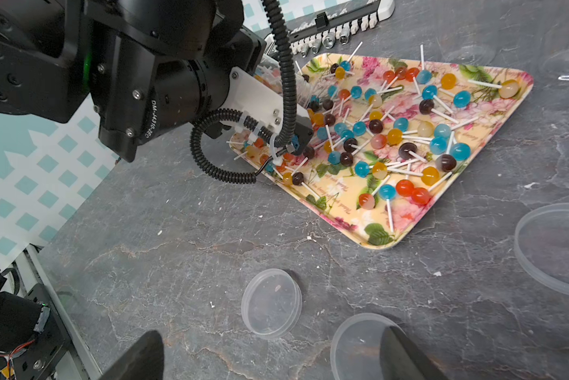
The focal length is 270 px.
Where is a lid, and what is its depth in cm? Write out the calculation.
Location: (273, 294)
Edges: (248, 327), (294, 280)
Size in the image = sqrt((294 - 248)**2 + (327 - 280)**2) = 66 px
Physical size ~ 5.7 cm
Depth = focal length * physical size / size in the image = 270 * 5.7 / 66 = 23.3 cm
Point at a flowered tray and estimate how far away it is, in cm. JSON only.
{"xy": [335, 181], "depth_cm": 29.2}
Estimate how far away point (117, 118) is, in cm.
17.9
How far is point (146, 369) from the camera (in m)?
0.084
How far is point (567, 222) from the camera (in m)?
0.180
